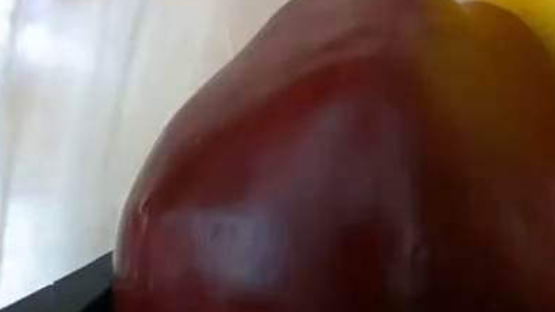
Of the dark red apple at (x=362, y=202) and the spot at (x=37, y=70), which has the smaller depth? The dark red apple at (x=362, y=202) is nearer the lens.
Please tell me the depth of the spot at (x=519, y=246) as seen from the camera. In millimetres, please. Its depth is about 59 millimetres.
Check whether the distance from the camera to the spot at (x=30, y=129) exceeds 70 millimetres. Yes.
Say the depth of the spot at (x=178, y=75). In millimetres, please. It's about 145 millimetres away.
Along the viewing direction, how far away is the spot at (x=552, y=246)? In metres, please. Depth: 0.061 metres.
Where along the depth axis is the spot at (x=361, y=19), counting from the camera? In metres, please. That's 0.072 metres.
